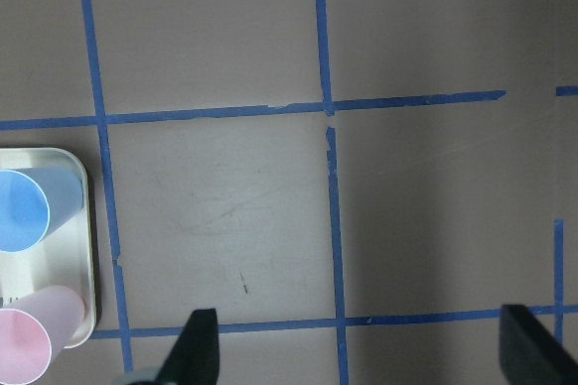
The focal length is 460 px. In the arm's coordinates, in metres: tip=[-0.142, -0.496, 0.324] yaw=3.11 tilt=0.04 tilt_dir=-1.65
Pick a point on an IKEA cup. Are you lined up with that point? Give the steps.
IKEA cup: at (36, 218)
Where the gripper would land: (334, 181)
Offset right in the picture ≈ -0.308 m
Offset up in the picture ≈ -0.030 m
Picture right, in the arm's axes = (cos(yaw), sin(yaw)) = (cos(3.11), sin(3.11)) = (-1.000, 0.032)
Picture up, in the arm's axes = (-sin(yaw), cos(yaw)) = (-0.032, -1.000)
Move = offset right · picture right + offset up · picture up = -0.308 · (-1.000, 0.032) + (-0.030) · (-0.032, -1.000) = (0.309, 0.020) m
New position = tip + move = (-0.142, -0.496) + (0.309, 0.020) = (0.167, -0.476) m
Length of the move = √(0.309² + 0.020²) = 0.310 m
Lined up (within 0.02 m)? 0.310 ≥ 0.02, so no
